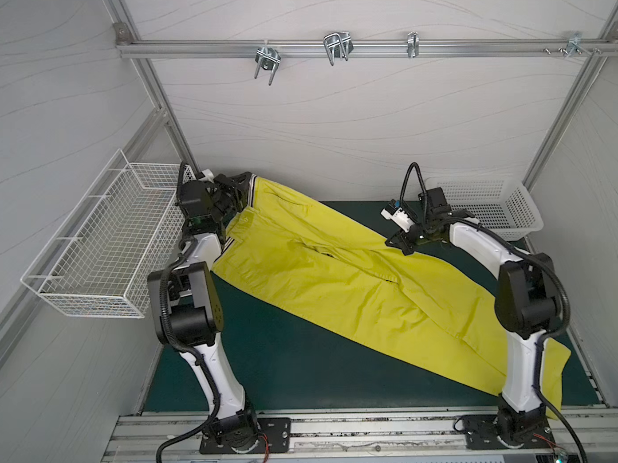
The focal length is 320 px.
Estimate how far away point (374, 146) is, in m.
1.085
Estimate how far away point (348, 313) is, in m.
0.967
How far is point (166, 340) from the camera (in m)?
0.535
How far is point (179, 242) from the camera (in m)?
0.705
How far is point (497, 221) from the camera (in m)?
1.174
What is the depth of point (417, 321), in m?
0.936
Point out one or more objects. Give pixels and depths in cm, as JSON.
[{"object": "horizontal aluminium top rail", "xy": [548, 45], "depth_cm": 79.6}]
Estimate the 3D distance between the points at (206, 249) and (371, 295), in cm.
50.0
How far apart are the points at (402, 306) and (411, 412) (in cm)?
27.9
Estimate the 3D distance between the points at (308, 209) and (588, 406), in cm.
87.1
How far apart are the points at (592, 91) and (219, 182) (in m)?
1.044
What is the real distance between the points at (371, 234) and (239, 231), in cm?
44.1
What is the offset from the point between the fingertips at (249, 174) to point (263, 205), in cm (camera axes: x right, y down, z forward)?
3.2, 8.3, 2.8
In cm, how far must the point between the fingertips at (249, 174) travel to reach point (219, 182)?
10.9
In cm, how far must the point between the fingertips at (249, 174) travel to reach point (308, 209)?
19.2
